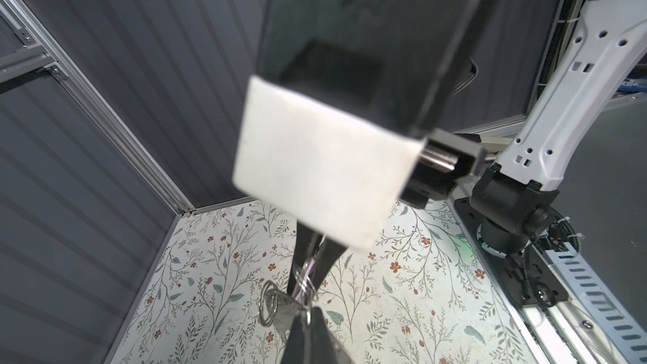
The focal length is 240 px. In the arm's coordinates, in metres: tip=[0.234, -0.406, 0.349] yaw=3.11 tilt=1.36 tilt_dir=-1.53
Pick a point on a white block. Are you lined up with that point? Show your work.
White block: pixel (320, 169)
Where the gripper would land if lowered straight down: below the picture
Gap right in the picture ≈ 0.026 m
Gap up in the picture ≈ -0.008 m (as if seen from straight overhead; perspective puts the point's pixel above the landing spot)
Picture right, in the arm's axes = (cos(yaw), sin(yaw)) = (cos(3.11), sin(3.11)) = (-1.000, 0.032)
Picture up, in the arm's axes = (-sin(yaw), cos(yaw)) = (-0.032, -1.000)
Move = gap right × picture right + gap up × picture up = 0.026 × (-1.000, 0.032) + (-0.008) × (-0.032, -1.000) = (-0.026, 0.009) m
Target = tip + move = (0.234, -0.406) + (-0.026, 0.009) = (0.208, -0.397) m
Distance to move = √((-0.026)² + 0.009²) = 0.028 m
Lined up (within 0.02 m)? 0.028 ≥ 0.02, so no
